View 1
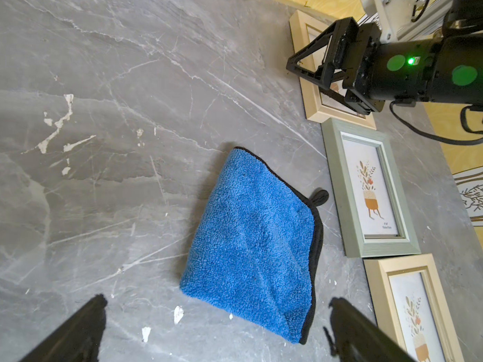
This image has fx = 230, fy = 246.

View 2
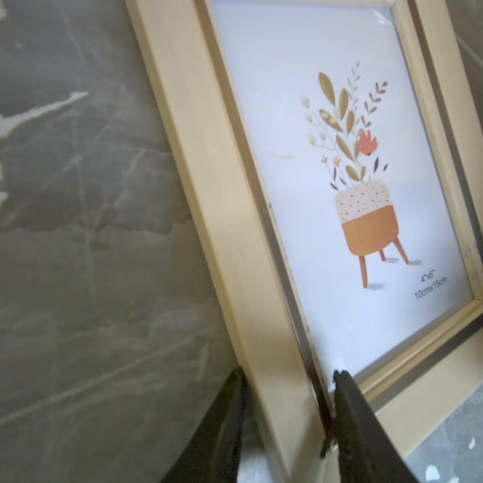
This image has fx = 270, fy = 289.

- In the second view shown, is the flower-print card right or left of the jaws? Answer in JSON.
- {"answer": "right"}
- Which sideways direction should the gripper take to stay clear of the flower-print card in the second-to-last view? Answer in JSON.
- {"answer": "left"}
